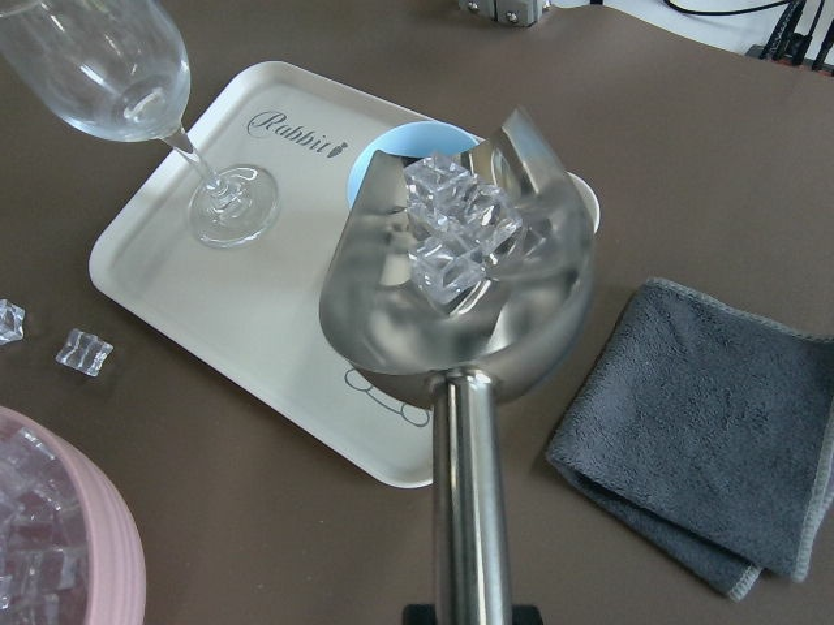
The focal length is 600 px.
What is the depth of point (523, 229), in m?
0.151
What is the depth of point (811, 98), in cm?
38.0
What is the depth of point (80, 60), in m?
0.291
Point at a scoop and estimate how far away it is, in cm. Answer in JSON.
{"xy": [471, 354], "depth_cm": 13.3}
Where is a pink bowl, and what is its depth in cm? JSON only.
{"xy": [117, 560], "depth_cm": 27.8}
